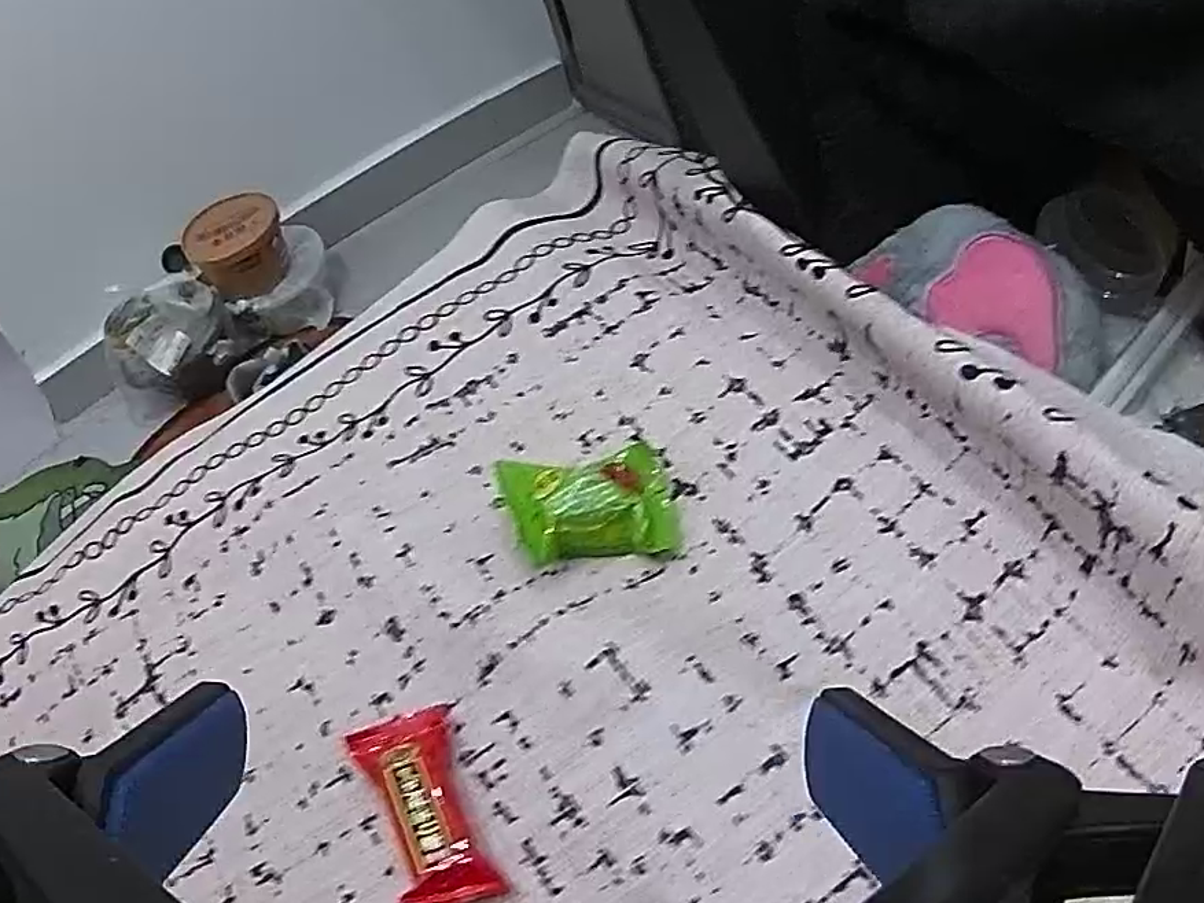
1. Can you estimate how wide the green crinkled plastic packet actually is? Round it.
0.03 meters
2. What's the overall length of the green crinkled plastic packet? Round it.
0.06 meters
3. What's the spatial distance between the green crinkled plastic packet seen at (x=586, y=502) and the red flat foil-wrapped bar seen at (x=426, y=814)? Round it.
0.12 meters
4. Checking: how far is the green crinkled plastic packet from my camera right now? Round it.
0.34 meters
